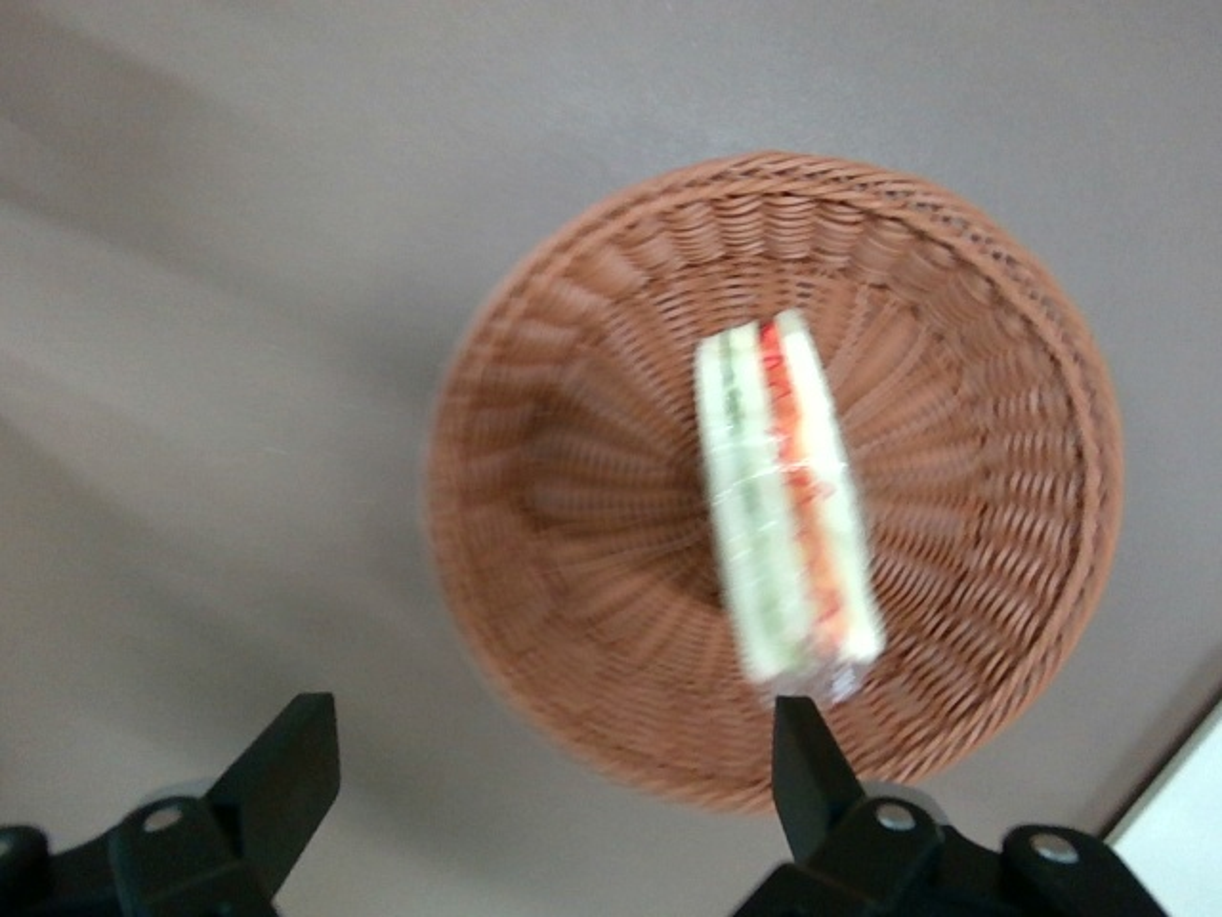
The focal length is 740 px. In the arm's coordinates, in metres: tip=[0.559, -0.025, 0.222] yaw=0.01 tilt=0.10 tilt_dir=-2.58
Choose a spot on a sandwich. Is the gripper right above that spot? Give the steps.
Sandwich: pixel (787, 505)
Going straight down, the gripper lands at: (625, 482)
Offset right in the image ≈ 0.065 m
Offset up in the image ≈ 0.014 m (as if seen from straight overhead; perspective puts the point's pixel below the landing spot)
Image right, in the arm's axes = (cos(yaw), sin(yaw)) = (cos(0.01), sin(0.01)) = (1.000, 0.010)
Image up, in the arm's axes = (-sin(yaw), cos(yaw)) = (-0.010, 1.000)
Move = offset right * image right + offset up * image up = 0.065 * (1.000, 0.010) + 0.014 * (-0.010, 1.000) = (0.065, 0.015) m
Goal = tip + move = (0.559, -0.025) + (0.065, 0.015) = (0.624, -0.010) m
Length of the move = sqrt(0.065^2 + 0.015^2) = 0.067 m
Lined up (within 0.02 m)? 0.067 >= 0.02, so no
